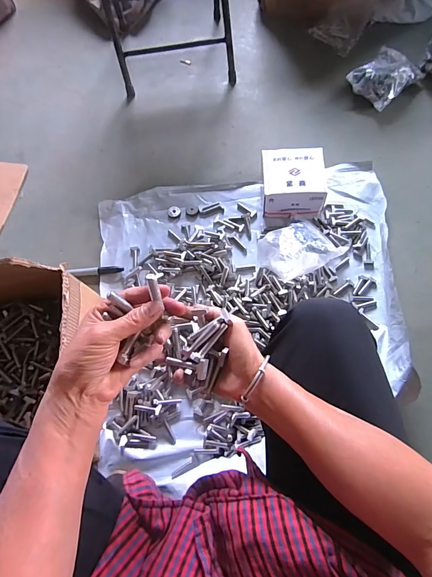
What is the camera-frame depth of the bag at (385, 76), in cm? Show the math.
Edge pixels: (355, 94), (406, 57)
Physical size across the line of sight ~ 18.1 cm
Size in pixels = sqrt((406 - 355)**2 + (94 - 57)**2) = 63 px
Focal length ~ 340 px
Distance = focal length * physical size / size in pixels = 340 * 18.1 / 63 = 97.7 cm
